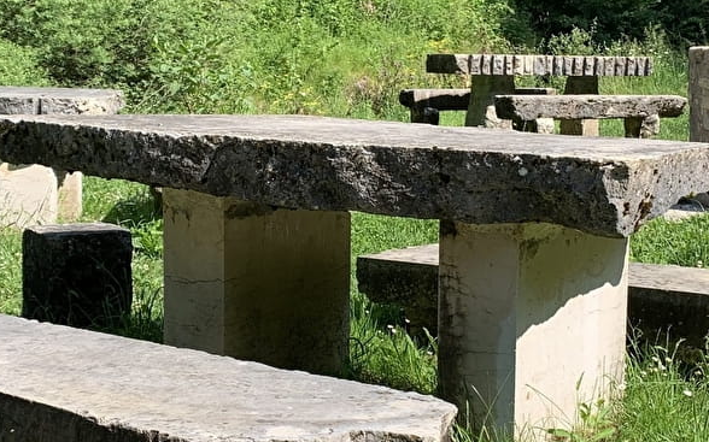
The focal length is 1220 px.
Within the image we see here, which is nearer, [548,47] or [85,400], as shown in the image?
[85,400]

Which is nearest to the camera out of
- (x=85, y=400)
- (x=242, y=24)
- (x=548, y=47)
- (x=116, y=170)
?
(x=85, y=400)

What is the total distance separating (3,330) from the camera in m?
3.37

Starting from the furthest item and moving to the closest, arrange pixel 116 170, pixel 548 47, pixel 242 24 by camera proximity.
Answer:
pixel 548 47 → pixel 242 24 → pixel 116 170

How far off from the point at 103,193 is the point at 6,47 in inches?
89.1

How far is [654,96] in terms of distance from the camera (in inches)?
345

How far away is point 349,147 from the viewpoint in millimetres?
3389

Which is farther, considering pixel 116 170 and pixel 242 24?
pixel 242 24

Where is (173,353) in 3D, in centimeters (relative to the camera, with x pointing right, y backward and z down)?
(-46, -314, 34)

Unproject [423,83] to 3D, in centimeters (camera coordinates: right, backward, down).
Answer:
(81, -1413, -159)

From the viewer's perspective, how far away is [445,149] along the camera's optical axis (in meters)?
3.19

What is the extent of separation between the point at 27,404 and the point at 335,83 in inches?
421

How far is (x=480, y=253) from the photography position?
134 inches

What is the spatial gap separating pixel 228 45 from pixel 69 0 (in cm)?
171

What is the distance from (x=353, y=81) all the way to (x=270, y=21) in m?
2.79

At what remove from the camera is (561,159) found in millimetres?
2976

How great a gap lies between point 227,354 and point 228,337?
0.06 m

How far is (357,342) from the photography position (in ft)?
14.8

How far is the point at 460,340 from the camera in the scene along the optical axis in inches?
137

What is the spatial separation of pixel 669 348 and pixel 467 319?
3.48 ft

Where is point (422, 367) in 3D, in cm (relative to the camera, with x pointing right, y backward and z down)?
(24, -419, 51)

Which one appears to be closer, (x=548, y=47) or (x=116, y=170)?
(x=116, y=170)

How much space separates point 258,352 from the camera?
13.5 feet
